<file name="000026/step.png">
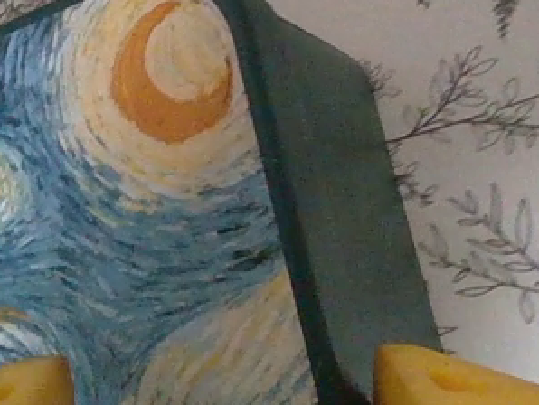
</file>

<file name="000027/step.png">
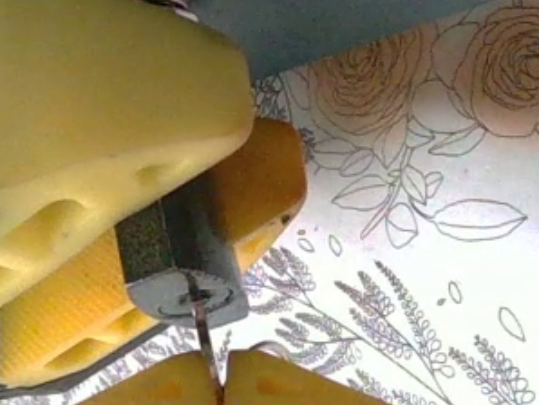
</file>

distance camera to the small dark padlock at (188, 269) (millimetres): 89
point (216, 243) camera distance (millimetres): 96
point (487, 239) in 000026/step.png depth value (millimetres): 155
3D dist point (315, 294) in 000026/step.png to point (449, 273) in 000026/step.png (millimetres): 76
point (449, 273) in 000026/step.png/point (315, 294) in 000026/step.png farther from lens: point (449, 273) in 000026/step.png
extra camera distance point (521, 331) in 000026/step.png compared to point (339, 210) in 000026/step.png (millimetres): 46
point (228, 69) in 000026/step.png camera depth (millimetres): 94
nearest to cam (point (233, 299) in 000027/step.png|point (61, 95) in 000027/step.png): point (61, 95) in 000027/step.png
